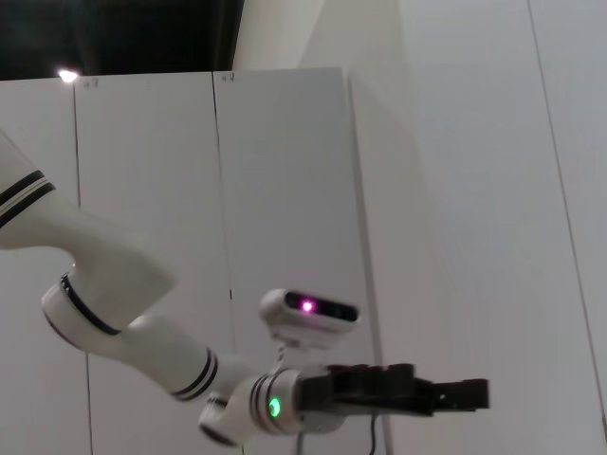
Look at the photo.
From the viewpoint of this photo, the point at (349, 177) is 162.4 centimeters away.
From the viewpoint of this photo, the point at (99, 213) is 155.4 centimeters away.
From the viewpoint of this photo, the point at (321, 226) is 159.9 centimeters away.
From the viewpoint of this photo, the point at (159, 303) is 153.2 centimeters away.
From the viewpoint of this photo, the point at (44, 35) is 429.1 centimeters away.
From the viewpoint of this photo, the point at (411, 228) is 130.3 centimeters away.
